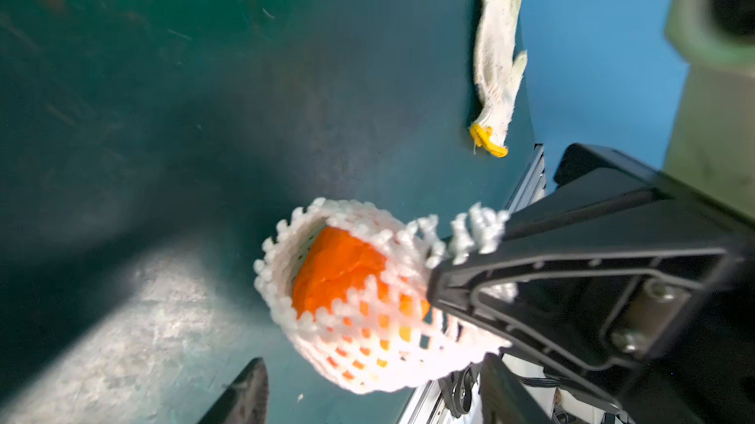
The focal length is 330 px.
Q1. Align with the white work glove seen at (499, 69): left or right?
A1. right

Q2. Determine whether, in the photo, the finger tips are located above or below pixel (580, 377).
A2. above

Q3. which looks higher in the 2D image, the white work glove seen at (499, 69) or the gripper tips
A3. the white work glove seen at (499, 69)

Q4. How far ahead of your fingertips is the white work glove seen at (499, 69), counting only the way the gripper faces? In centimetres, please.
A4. 27.9

